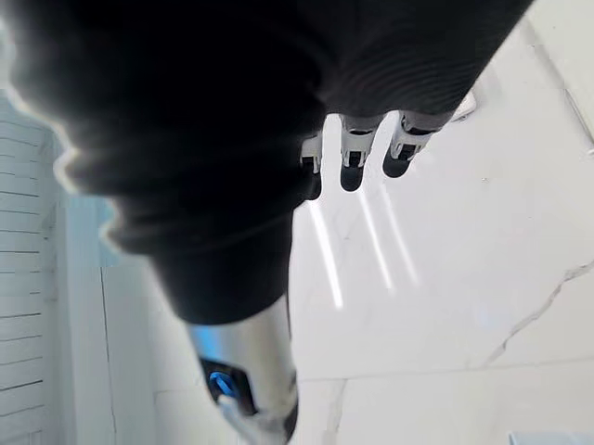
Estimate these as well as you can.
From the viewpoint of this photo, the point at <576, 383> is 53.1 cm away.
From the viewpoint of this photo, the point at <415, 243> is 71.0 cm away.
From the viewpoint of this photo, the point at <525, 60> is 48.8 cm away.
From the viewpoint of this photo, the point at <521, 382> is 58.1 cm away.
From the viewpoint of this photo, the point at <583, 292> is 53.5 cm away.
From the viewpoint of this photo, the point at <129, 411> is 102.9 cm away.
In the real scene, the point at <525, 60> and the point at <576, 383> are separated by 61.6 cm, point to point.
The scene depth at the point at <424, 298> is 69.1 cm.
